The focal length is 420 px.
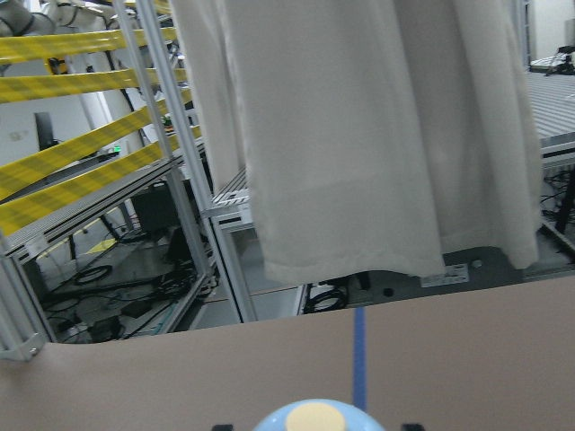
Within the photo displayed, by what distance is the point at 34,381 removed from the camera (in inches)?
18.25

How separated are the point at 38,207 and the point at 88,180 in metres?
0.199

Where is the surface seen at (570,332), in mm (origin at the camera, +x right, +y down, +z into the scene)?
(228, 93, 334)

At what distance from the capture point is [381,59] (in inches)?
21.79

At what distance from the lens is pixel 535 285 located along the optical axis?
0.400 meters

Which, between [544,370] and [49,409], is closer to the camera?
[544,370]

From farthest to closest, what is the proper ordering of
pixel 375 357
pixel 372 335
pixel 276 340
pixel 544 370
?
pixel 276 340, pixel 372 335, pixel 375 357, pixel 544 370

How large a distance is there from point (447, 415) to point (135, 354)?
0.332 m

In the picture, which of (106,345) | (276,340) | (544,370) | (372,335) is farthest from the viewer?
(106,345)

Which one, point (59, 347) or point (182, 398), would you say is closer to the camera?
point (182, 398)

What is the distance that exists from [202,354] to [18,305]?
0.244 m

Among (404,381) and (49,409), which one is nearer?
(404,381)

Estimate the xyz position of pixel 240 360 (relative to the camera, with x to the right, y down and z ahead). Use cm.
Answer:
(-4.6, 14.0, 40.9)

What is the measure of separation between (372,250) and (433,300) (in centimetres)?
27.7

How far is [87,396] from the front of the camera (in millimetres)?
417

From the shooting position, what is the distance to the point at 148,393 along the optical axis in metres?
0.398

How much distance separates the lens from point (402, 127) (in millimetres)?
585

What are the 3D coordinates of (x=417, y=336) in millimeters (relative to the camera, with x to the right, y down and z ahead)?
(117, 107, 376)

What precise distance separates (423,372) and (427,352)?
0.023 metres

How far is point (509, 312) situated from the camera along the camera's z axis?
0.374 metres

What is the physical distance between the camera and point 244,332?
451mm

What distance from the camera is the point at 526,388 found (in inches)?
11.67

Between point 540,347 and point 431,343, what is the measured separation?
0.082m
